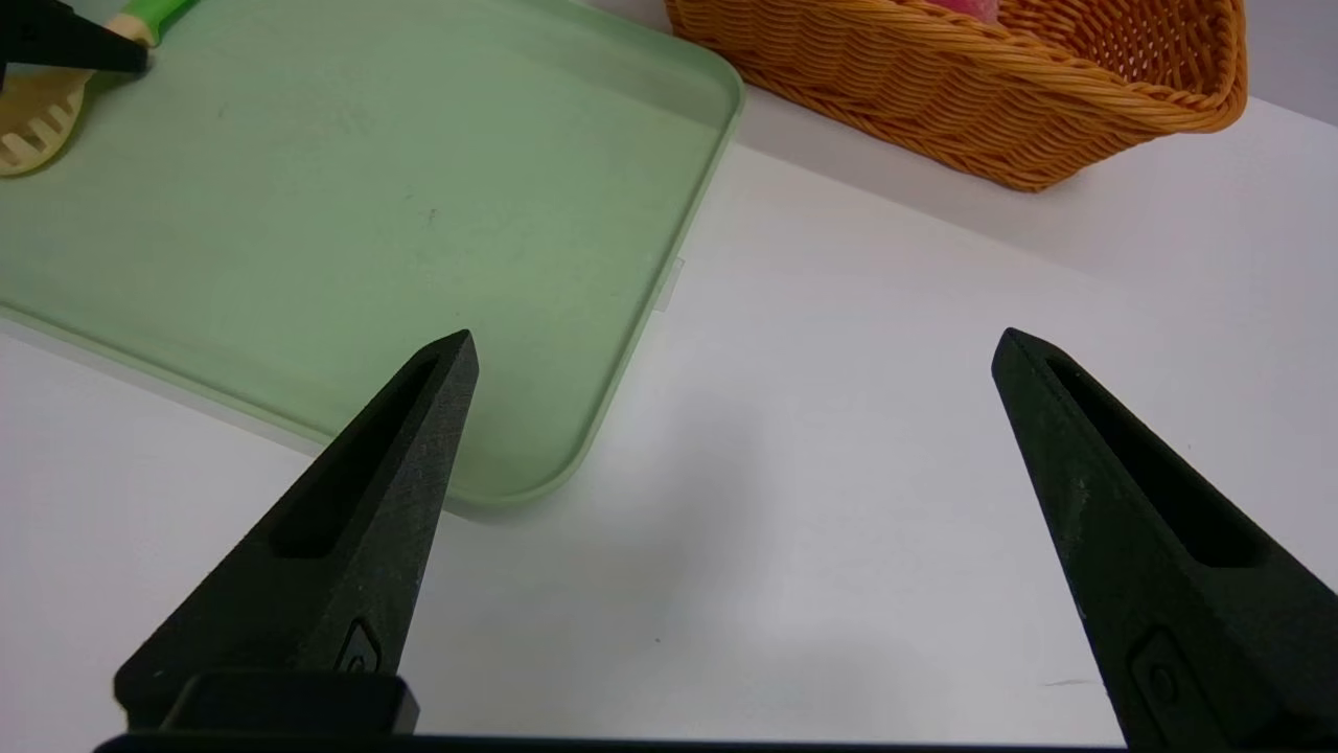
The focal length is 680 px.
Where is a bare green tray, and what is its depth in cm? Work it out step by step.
Pixel: (378, 176)
Opposite edges: (119, 87), (653, 303)
Size in pixels = sqrt((653 - 119)^2 + (303 - 87)^2) = 576 px
Actual size: about 26.3 cm
Depth = focal length * actual size / size in pixels = 680 * 26.3 / 576 = 31.0 cm
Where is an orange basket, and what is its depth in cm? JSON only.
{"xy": [1019, 97], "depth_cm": 30.1}
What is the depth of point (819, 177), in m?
0.348
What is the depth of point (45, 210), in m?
0.273
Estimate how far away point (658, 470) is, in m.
0.263
